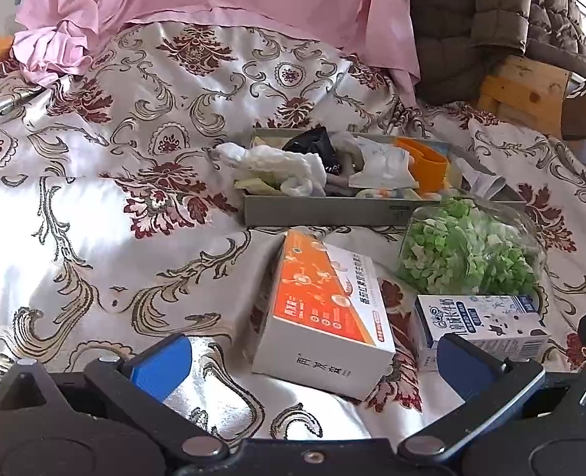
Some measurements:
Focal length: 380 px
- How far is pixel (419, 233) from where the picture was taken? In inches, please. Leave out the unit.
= 13.0
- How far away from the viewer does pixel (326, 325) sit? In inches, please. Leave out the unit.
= 8.1
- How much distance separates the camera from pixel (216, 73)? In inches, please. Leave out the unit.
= 25.1
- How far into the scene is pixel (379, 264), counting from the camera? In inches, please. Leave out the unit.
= 14.0
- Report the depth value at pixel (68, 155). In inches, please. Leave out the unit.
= 13.5
